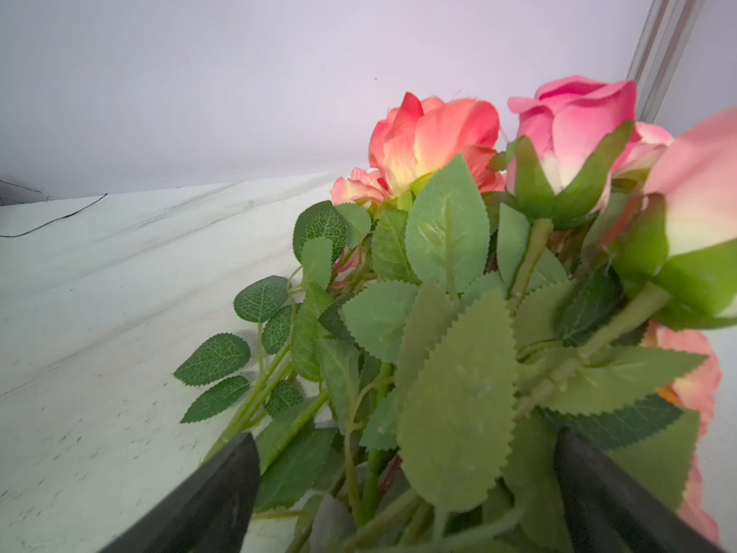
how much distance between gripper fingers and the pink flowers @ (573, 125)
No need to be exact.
I estimate 0.12 meters.

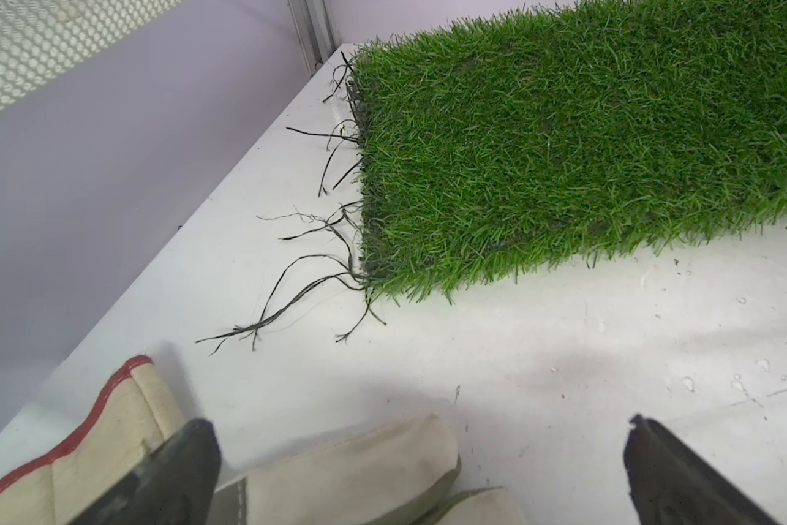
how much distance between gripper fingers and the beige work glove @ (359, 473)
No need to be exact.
I estimate 0.06 meters.

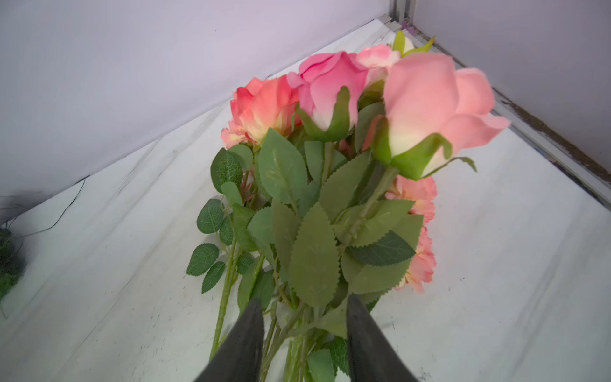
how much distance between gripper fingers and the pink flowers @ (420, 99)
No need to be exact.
I estimate 0.12 meters.

